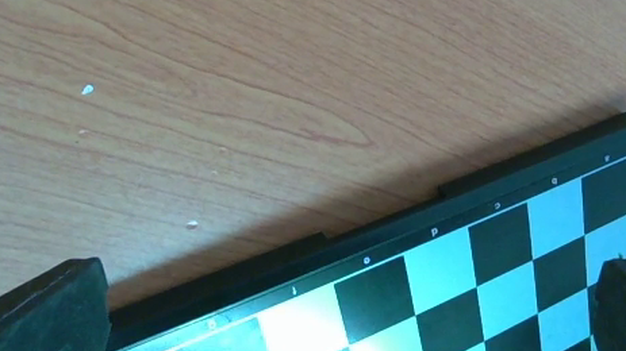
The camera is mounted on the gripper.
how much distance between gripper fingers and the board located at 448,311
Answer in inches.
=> 6.2 inches, roughly.
